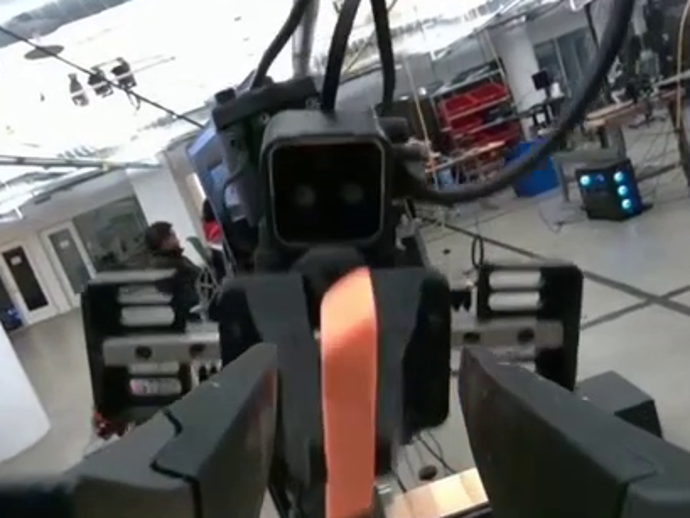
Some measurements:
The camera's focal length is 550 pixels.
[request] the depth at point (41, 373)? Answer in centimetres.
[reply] 457.3 cm
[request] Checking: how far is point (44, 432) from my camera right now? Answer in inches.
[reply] 155.3 in
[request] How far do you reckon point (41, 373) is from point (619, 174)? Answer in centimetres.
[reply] 511.2 cm
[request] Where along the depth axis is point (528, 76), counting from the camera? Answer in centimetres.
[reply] 519.6 cm
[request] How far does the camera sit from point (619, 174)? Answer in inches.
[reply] 177.3 in
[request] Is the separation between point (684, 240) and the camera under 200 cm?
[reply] no
